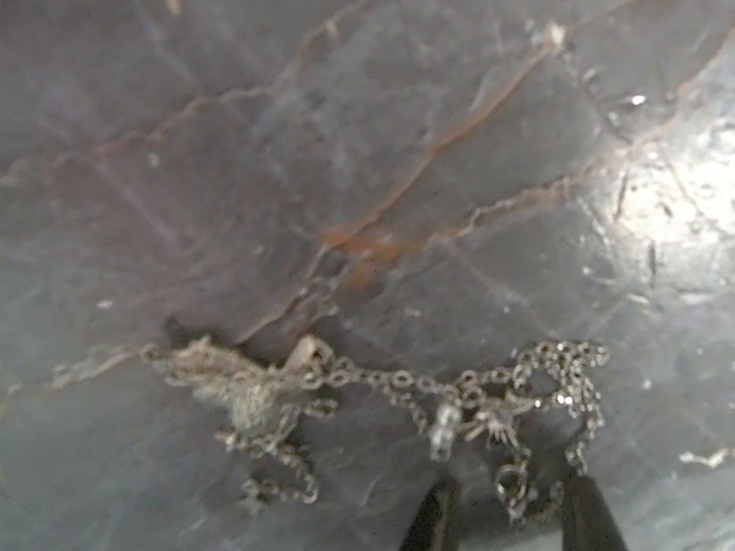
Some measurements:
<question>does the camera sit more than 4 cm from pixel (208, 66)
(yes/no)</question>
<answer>Yes.</answer>
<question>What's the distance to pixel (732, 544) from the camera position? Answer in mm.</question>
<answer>97 mm.</answer>
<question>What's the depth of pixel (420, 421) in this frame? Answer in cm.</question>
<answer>Maybe 9.2 cm.</answer>
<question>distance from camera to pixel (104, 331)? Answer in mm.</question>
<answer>91 mm.</answer>
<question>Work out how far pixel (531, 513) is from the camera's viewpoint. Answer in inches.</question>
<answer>Roughly 3.9 in.</answer>
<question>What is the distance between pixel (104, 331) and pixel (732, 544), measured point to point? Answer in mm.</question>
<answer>Estimated: 108 mm.</answer>
